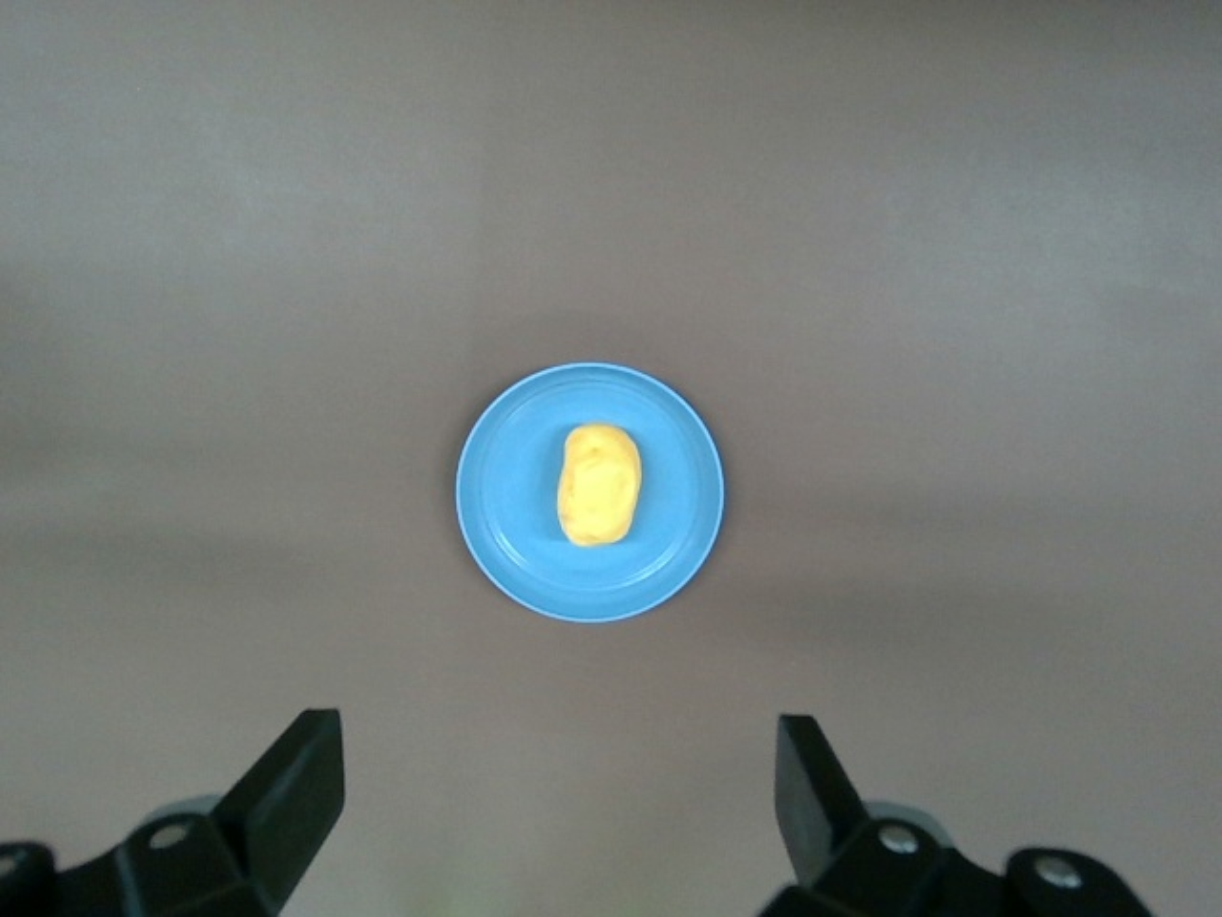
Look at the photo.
Query: Would you mind estimating how wide the plate is?
[a] 0.04m [b] 0.20m [c] 0.09m [d] 0.02m
Result: b
Query: How far back from the lens is the plate?
[a] 0.56m [b] 0.08m [c] 0.29m [d] 0.15m
Result: a
